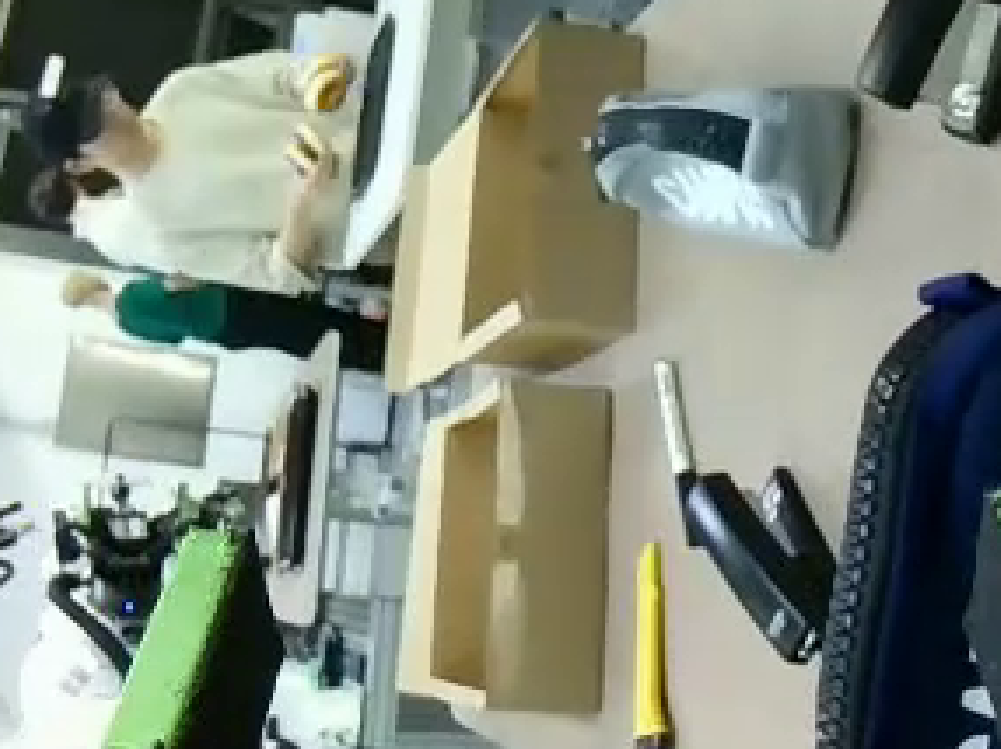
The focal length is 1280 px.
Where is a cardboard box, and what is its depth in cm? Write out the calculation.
Position in the image: (516, 488)
Edge pixels: (499, 709), (517, 380)
Size in the image = sqrt((517 - 499)^2 + (709 - 380)^2) = 329 px
Physical size: about 23.8 cm
Depth = focal length * physical size / size in the image = 1280 * 23.8 / 329 = 92.6 cm
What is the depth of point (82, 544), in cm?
115.0
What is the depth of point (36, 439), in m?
6.25
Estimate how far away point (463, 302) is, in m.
1.09
